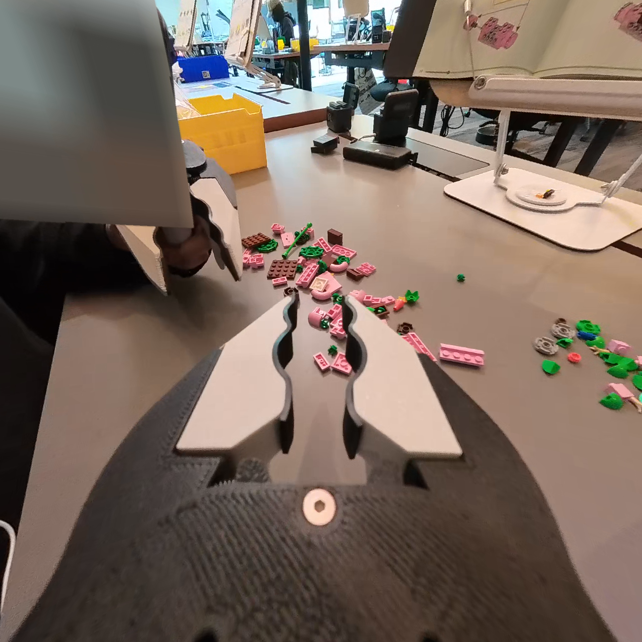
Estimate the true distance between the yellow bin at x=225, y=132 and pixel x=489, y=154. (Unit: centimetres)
Estimated: 51.1 centimeters.
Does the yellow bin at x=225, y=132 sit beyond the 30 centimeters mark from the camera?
Yep
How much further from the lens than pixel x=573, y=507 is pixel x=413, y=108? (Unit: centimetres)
It's 44.2 centimeters deeper.
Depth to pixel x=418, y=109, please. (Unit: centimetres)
Pixel x=418, y=109 sits about 226.8 centimeters away.
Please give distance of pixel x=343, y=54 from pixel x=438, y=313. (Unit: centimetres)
Just about 329.2 centimeters.
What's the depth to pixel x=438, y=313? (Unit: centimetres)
Its depth is about 25.9 centimeters.
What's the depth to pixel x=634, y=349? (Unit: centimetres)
The depth is 21.8 centimeters.
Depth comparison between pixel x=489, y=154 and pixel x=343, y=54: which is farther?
Pixel x=343, y=54 is more distant.
